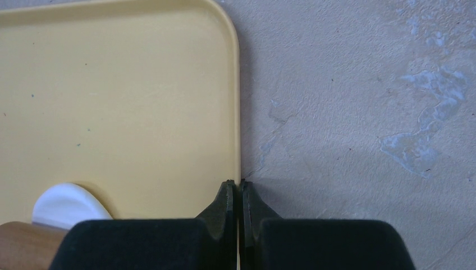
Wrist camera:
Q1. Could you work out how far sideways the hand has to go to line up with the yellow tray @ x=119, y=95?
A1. 0.080 meters to the left.

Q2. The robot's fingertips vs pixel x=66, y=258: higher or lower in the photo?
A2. Higher.

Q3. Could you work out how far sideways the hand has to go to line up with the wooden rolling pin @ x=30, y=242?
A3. 0.143 meters to the left.

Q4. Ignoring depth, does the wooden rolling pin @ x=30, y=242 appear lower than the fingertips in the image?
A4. Yep.

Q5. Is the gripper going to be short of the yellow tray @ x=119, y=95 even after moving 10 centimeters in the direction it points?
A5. Nope

